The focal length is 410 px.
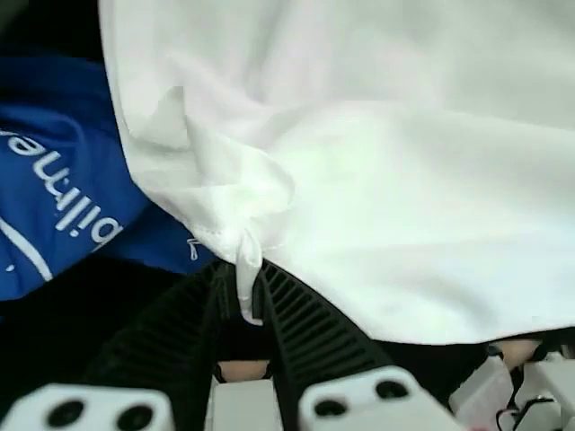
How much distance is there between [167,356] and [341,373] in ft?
0.122

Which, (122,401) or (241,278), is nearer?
(122,401)

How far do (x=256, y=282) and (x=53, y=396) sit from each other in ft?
0.208

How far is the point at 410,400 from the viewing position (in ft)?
0.245

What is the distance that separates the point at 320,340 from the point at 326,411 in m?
0.020

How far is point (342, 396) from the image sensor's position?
76 mm

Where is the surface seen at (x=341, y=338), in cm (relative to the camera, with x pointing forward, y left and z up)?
(9.5, -1.5, -3.0)

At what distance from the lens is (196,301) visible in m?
0.108

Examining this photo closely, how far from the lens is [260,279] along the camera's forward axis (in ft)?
0.400

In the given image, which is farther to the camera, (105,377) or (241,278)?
(241,278)

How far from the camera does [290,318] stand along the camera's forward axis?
0.103 metres

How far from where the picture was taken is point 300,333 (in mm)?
97

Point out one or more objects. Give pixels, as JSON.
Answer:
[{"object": "white shirt", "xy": [359, 161]}, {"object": "blue shirt", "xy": [55, 198]}]

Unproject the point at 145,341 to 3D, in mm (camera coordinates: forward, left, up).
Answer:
(91, 29, -29)

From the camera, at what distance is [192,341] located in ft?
0.308

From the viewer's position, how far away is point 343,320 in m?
0.101
